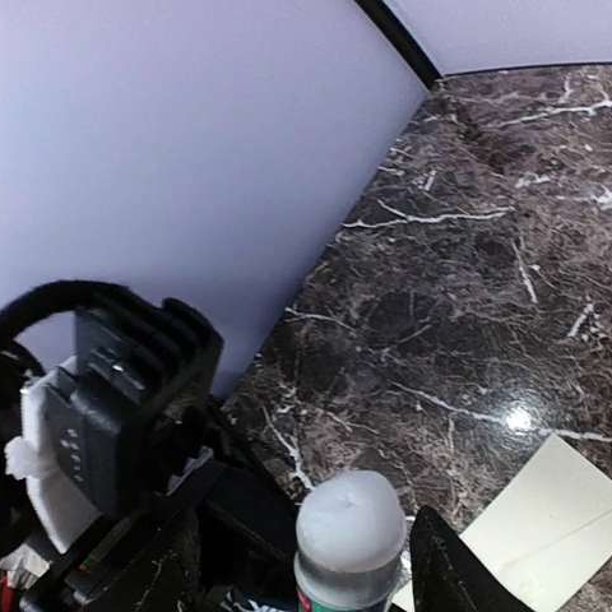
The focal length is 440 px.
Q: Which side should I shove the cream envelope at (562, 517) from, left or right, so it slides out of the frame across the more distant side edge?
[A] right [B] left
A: [A]
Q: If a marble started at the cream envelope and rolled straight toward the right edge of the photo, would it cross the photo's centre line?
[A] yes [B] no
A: [B]
